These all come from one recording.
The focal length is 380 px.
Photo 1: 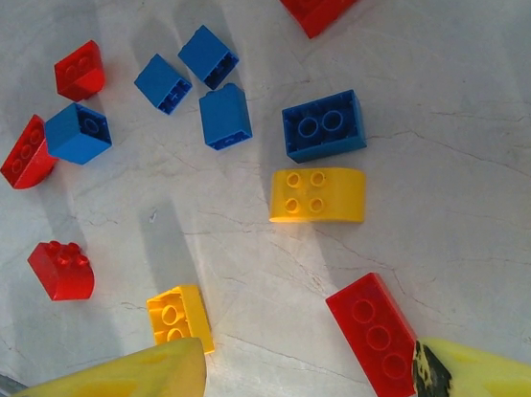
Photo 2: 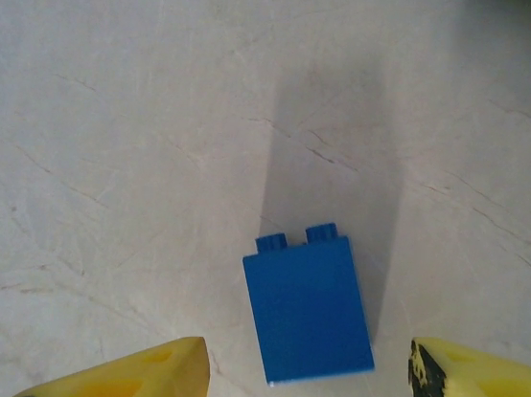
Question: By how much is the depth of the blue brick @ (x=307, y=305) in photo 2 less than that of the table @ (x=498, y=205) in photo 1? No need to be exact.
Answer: 4 inches

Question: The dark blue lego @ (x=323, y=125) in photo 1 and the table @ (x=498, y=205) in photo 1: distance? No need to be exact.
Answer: about 4 inches

